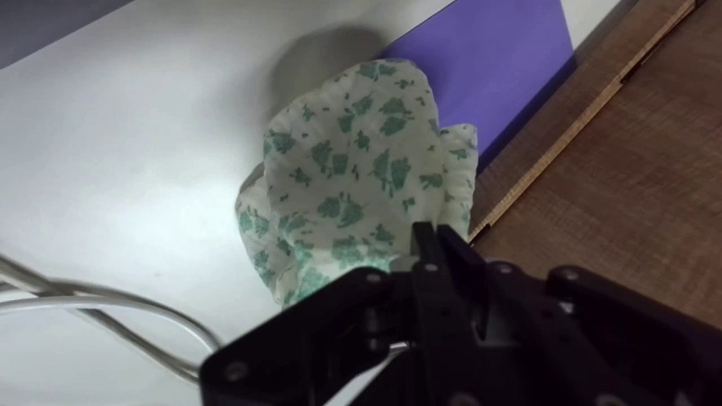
Question: Say whether the spot at pixel <643, 248> sits closer to the lens than the spot at pixel <118, 51> does.
Answer: No.

Question: how far away is the spot at pixel <60, 286> from the camera in this shot
Answer in mm.
Answer: 295

Question: Point to the towel, then give the depth in mm. Not visible? Then just say "skip".
Answer: <355, 163>, 200 mm

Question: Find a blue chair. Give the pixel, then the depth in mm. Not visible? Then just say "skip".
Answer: skip

